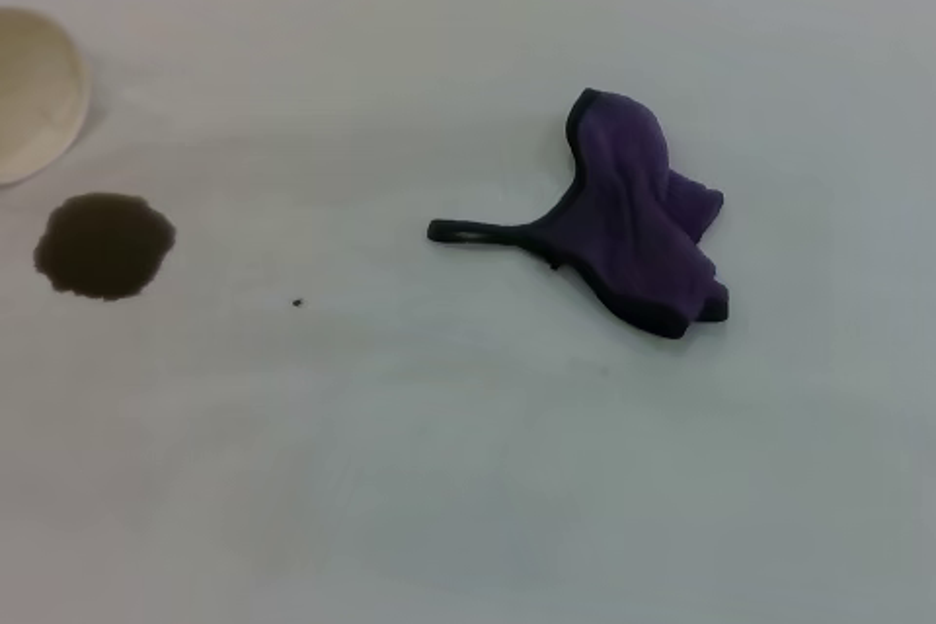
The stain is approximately 2.4 inches in width.
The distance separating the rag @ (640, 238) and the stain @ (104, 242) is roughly 10.4 inches.
